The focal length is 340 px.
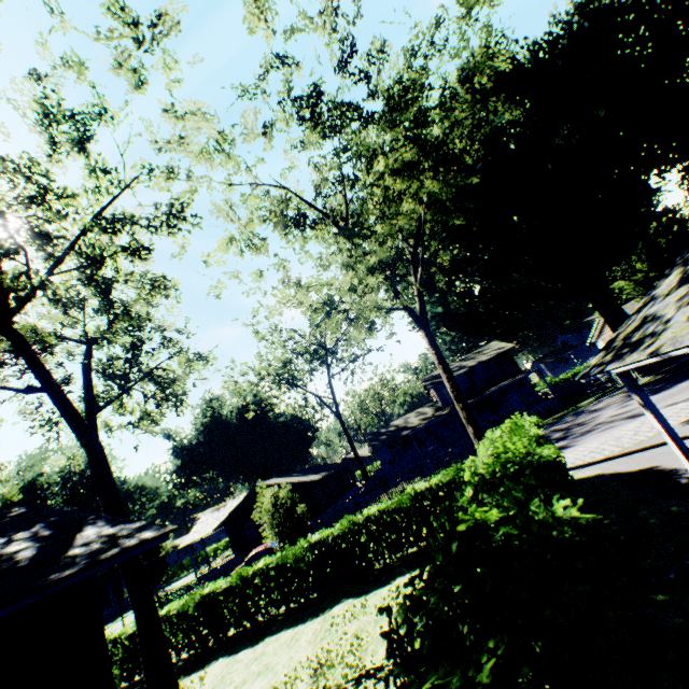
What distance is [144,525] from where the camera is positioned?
5086mm

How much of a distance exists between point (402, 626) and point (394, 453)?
133ft

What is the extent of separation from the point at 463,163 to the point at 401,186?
9.00 m

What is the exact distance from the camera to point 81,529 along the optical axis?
5.51 metres

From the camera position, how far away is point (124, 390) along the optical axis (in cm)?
1427

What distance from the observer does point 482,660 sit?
6.79 ft

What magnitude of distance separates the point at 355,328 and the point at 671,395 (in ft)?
56.8

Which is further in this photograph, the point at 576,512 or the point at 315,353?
the point at 315,353

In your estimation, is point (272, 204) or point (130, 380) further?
point (272, 204)

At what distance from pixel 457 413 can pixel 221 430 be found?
36.7 m

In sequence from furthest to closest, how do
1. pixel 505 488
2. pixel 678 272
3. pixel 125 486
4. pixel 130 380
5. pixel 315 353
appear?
pixel 125 486
pixel 315 353
pixel 130 380
pixel 678 272
pixel 505 488

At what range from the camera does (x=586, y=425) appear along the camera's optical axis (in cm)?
2150

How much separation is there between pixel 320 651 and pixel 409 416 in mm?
38128

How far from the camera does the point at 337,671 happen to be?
8461 mm

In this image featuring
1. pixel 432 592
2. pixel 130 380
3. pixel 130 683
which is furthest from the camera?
pixel 130 683

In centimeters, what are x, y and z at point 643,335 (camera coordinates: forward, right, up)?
(678, 588, 18)

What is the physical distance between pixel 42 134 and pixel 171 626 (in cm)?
1973

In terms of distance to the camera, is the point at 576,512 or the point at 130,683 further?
the point at 130,683

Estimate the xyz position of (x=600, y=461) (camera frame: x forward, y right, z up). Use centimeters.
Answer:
(1397, 1037, -474)

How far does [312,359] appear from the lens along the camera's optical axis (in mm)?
52844

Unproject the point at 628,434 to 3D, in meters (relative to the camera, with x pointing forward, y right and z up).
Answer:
(15.38, 12.67, -4.01)

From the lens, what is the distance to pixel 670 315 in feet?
20.7

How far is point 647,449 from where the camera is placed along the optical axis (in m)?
12.7
